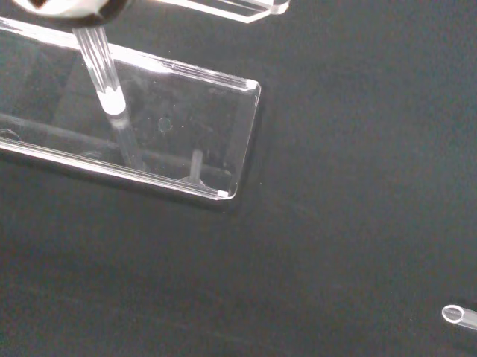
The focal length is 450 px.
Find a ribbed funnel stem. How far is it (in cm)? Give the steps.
Location: (98, 63)
Edges: (89, 74), (114, 64)
Size in pixels = √((114 - 89)² + (74 - 64)²) = 27 px
Physical size ≈ 1.6 cm
Distance from the camera = focal length × physical size / size in pixels = 450 × 1.6 / 27 = 26.7 cm
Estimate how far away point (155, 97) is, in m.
0.342
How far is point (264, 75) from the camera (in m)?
0.358
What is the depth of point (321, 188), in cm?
33.1
